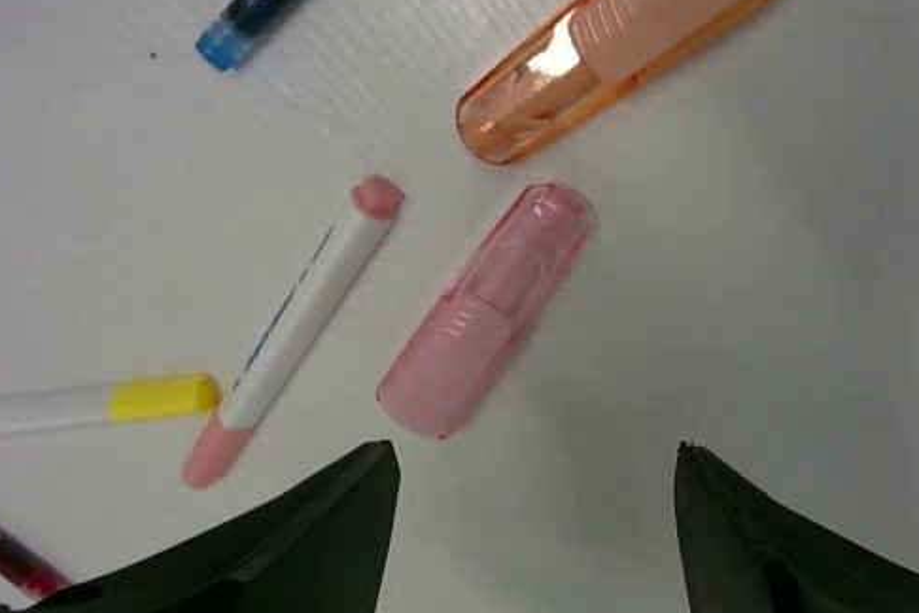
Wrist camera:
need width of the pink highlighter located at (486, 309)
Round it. 1 inch
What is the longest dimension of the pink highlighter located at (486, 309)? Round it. 3 inches
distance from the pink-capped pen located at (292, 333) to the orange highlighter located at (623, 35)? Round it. 5 inches
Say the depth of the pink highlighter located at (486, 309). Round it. 8 inches
